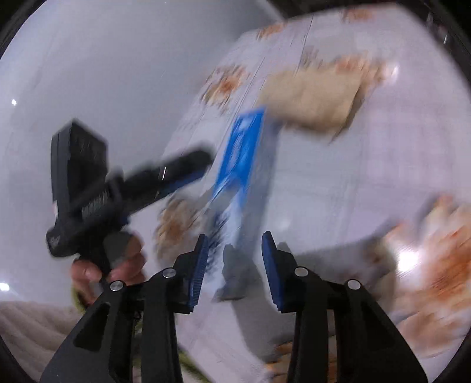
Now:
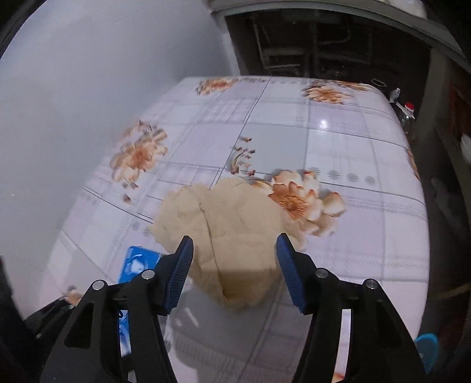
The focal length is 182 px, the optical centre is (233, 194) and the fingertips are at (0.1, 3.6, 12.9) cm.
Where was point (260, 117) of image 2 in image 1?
[315, 36]
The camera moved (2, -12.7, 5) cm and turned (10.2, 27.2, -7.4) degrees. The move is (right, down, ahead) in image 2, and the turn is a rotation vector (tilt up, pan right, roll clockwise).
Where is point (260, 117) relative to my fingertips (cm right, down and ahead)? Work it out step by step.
Same point in image 1: (315, 36)
Lens distortion: too large to triangulate
Depth by eye: about 30.5 cm
Right of the camera: about 5.0 cm
Down from the camera: about -14.0 cm
Offset = (right, down, depth) - fingertips = (5.0, -14.0, 30.5) - (0.1, 3.6, 12.9) = (4.9, -17.6, 17.6) cm
If I closed now, would that point be between the fingertips? no
